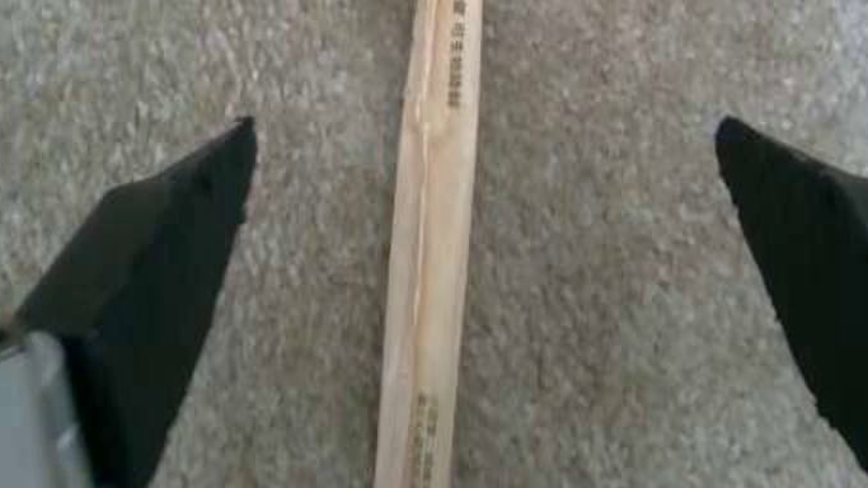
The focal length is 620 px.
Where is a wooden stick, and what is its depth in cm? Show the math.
Pixel: (436, 167)
Edge pixels: (402, 121), (475, 127)
Apparent size = √((475 - 402)² + (127 - 121)²) = 73 px
True size ≈ 1.7 cm
Distance from the camera = focal length · true size / apparent size = 620 · 1.7 / 73 = 14.4 cm
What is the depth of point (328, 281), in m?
0.15
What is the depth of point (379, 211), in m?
0.15
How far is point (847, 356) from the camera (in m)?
0.09
